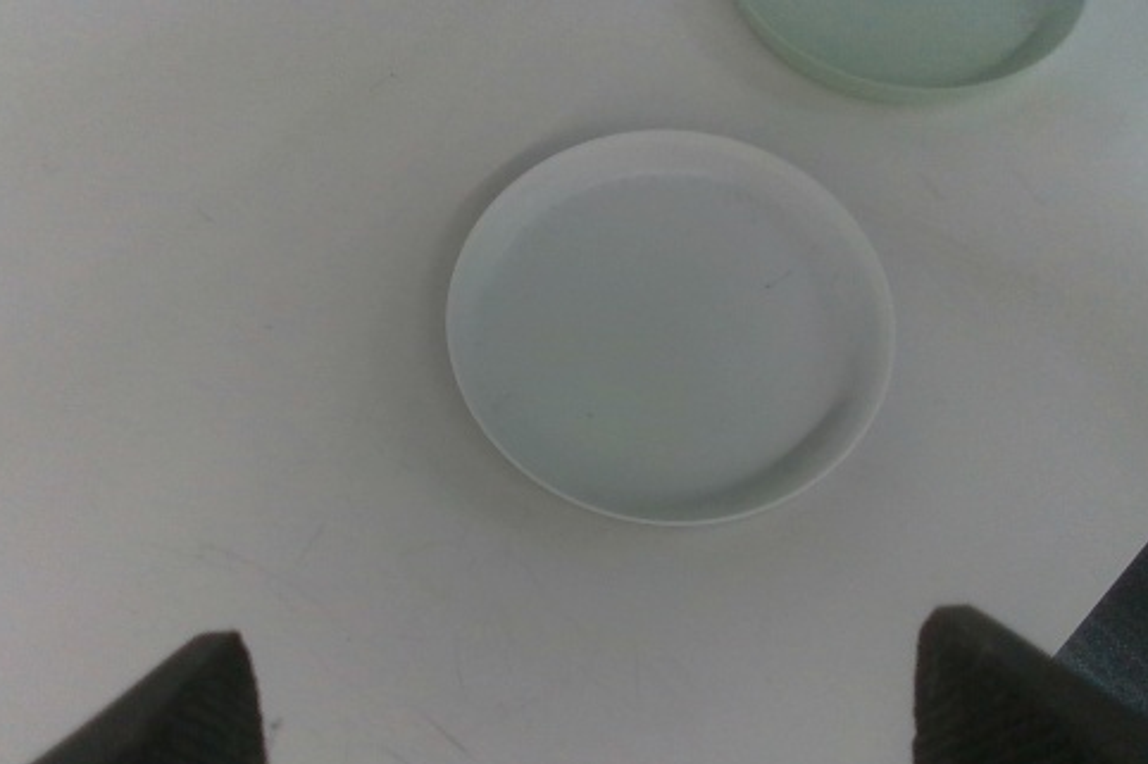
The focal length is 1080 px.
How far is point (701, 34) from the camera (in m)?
0.56
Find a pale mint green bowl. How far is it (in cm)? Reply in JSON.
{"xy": [901, 51], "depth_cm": 55.8}
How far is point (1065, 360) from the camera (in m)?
0.48
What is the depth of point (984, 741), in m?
0.10
